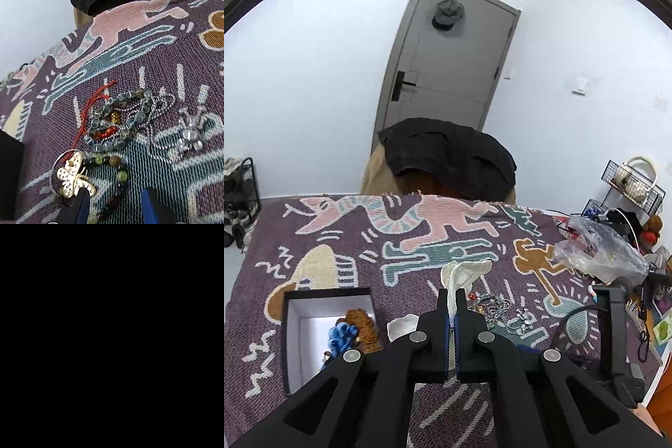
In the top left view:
Prompt: what depth is the gold dragonfly pendant at column 74, row 174 at
Response: 6.0 in

Prompt: Which has the lower depth value, point column 112, row 41 or point column 41, row 3?
Response: point column 112, row 41

Prompt: Find the depth of point column 197, row 28.
Response: 8.2 in

Prompt: Estimate the distance between the camera and point column 13, row 97.
Response: 16.1 in

Prompt: Point column 13, row 97 to the gold dragonfly pendant at column 74, row 174, how far?
Response: 13.8 in

Prompt: How much larger is the depth of point column 25, row 141 than that of point column 116, row 107?
Response: 2.7 in

